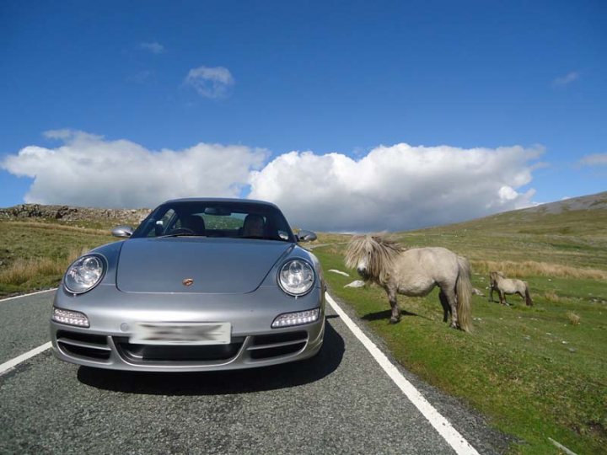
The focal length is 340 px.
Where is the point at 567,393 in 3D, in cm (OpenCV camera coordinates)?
(233, 146, 304)

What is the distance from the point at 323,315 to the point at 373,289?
7588mm

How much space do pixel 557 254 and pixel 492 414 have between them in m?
50.6

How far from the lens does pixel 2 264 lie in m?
12.3

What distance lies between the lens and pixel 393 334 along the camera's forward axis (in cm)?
498

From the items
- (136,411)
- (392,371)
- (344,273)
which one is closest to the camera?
(136,411)

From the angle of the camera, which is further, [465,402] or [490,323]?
[490,323]

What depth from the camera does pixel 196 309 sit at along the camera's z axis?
2.55 meters

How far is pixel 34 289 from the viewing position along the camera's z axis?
8977 millimetres

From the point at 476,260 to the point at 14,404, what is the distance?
31.2 m

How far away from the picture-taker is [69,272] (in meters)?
2.96

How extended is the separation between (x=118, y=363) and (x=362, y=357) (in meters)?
2.42

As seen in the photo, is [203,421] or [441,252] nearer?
[203,421]

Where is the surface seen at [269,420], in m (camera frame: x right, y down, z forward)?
(-0.24, 1.34, 2.38)

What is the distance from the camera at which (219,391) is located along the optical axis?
2789 millimetres

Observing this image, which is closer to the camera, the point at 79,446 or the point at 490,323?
the point at 79,446

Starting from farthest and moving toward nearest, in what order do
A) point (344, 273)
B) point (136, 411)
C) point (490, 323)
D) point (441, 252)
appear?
point (344, 273)
point (490, 323)
point (441, 252)
point (136, 411)

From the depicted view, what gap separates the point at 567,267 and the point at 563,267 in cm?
74

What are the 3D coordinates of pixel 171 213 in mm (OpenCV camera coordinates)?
(-1792, -189, 4676)

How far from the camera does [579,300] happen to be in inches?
625

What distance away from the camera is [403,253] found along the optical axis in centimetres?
593

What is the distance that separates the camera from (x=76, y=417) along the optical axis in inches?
93.4

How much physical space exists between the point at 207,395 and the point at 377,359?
6.21 ft
